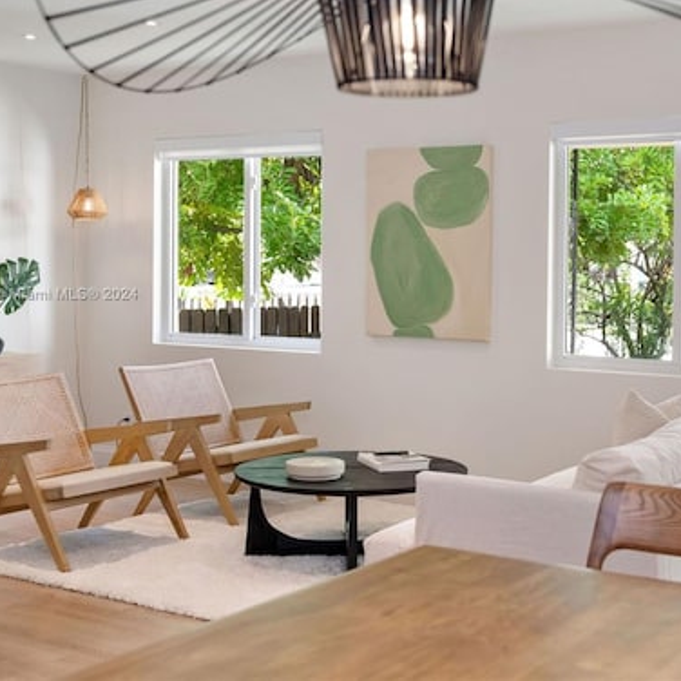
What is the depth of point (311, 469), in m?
5.145
